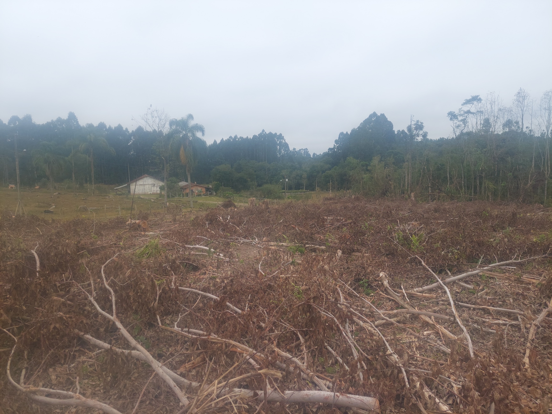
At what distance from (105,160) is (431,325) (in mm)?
15021

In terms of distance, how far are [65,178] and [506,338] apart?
12662 mm

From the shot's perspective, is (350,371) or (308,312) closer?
(350,371)

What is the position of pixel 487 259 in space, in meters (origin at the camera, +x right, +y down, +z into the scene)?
(3.48, 0.86, 4.83)

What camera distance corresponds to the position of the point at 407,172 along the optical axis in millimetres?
22734

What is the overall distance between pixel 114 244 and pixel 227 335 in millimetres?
4052

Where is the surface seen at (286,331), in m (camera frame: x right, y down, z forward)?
(0.08, 1.02, 2.40)

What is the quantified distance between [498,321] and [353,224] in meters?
4.04

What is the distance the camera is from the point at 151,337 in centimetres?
262

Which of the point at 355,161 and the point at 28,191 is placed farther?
the point at 355,161

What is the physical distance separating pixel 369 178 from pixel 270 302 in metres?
21.8

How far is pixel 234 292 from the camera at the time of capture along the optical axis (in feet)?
10.6

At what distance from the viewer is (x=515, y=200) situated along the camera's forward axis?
1675 centimetres

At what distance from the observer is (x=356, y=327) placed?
281cm

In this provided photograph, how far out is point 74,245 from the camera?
405cm

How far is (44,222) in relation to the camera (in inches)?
291

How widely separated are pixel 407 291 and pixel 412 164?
22.0 m

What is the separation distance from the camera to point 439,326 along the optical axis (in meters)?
2.71

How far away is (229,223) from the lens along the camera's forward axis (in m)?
8.23

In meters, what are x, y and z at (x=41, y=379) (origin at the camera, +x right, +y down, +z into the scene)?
(-1.69, 1.24, 2.11)

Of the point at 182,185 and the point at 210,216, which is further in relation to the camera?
the point at 182,185

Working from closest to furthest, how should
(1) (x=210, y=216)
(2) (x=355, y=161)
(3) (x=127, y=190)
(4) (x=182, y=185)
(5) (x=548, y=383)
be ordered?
(5) (x=548, y=383), (1) (x=210, y=216), (3) (x=127, y=190), (4) (x=182, y=185), (2) (x=355, y=161)

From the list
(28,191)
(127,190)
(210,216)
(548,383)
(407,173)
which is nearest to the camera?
(548,383)
